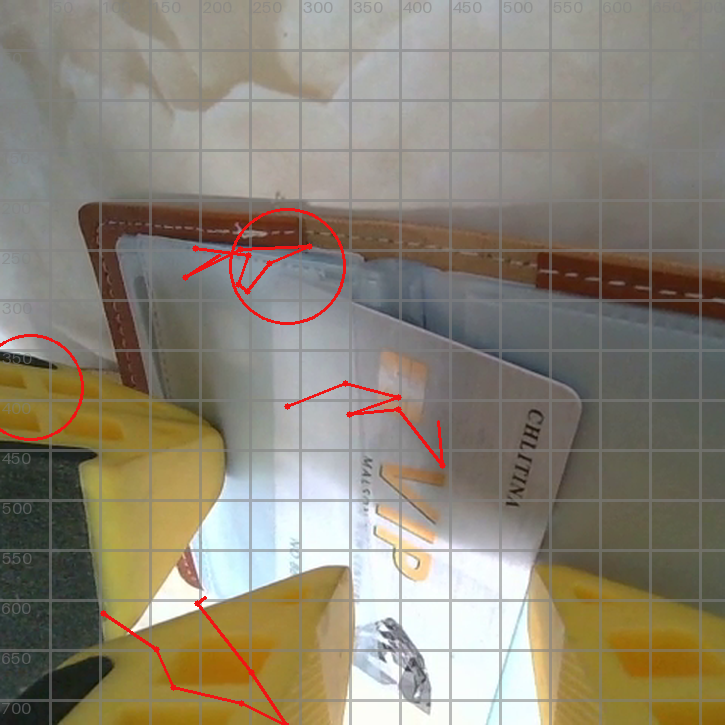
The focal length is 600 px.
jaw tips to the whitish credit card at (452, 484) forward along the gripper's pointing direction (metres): 0.010
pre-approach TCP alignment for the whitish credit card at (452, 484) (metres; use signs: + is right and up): (0.002, 0.014)
